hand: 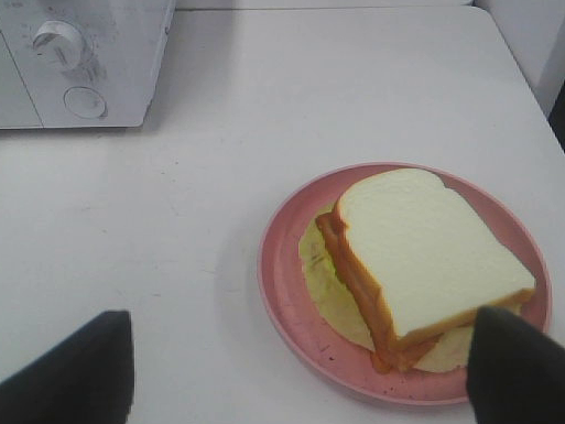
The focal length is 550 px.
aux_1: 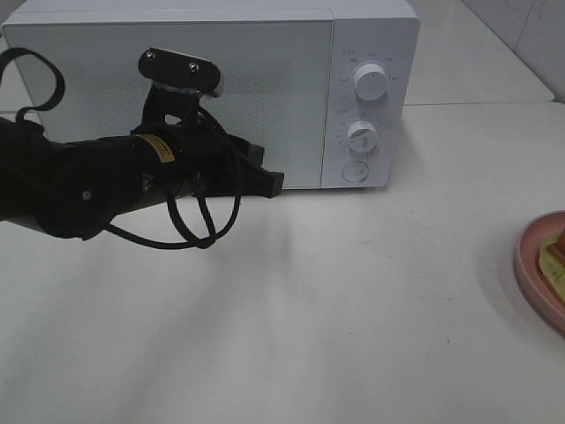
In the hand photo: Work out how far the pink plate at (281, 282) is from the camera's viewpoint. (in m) 0.415
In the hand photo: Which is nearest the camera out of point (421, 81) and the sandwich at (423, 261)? sandwich at (423, 261)
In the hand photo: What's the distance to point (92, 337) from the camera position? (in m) 0.102
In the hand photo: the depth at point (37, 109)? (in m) 0.516
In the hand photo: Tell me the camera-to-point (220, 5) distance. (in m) 0.714
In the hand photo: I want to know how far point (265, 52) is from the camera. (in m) 0.641
